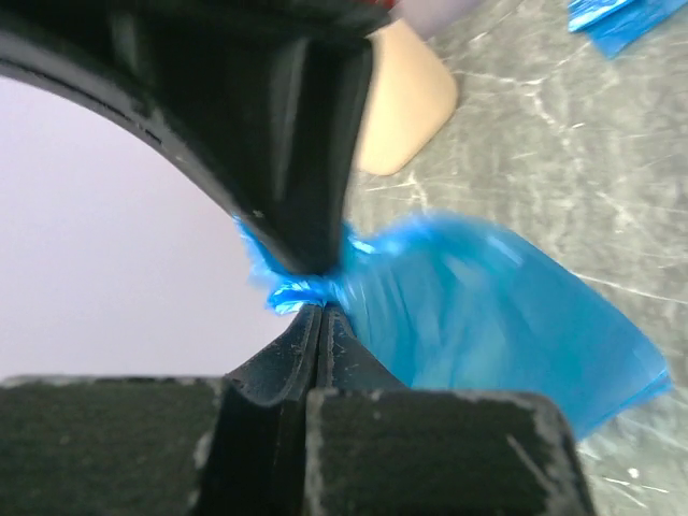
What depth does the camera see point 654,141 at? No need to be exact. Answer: 38 cm or so.
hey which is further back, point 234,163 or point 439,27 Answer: Point 439,27.
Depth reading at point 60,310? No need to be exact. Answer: Roughly 50 cm.
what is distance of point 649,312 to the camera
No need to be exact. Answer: Depth: 35 cm.
